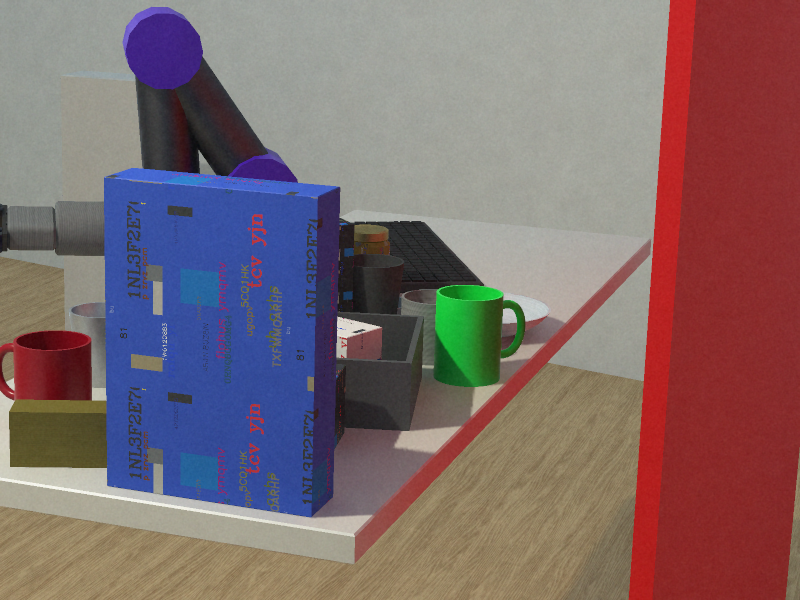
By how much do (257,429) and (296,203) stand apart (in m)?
0.215

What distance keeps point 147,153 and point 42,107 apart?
4.277 metres

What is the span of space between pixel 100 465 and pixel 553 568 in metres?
2.154

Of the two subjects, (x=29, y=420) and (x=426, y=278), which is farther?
(x=426, y=278)

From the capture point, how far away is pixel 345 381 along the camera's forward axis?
1771mm

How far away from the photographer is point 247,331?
1.528 m

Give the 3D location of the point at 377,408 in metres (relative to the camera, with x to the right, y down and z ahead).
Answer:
(-0.024, 0.115, 1.797)

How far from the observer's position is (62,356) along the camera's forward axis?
5.698 ft

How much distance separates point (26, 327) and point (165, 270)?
4036 mm

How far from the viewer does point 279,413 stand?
1.536 metres

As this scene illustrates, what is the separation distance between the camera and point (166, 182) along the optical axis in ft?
4.992

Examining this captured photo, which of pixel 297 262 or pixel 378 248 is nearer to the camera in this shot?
pixel 297 262

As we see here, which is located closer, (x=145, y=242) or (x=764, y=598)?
(x=145, y=242)

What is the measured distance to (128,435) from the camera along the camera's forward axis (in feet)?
5.223

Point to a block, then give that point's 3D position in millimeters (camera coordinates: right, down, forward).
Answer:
(58, 434), at (-332, 131, 1650)

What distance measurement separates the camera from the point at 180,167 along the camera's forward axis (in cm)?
203.5

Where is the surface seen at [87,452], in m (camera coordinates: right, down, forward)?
(-0.305, 0.149, 1.656)

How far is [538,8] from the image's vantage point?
16.510ft
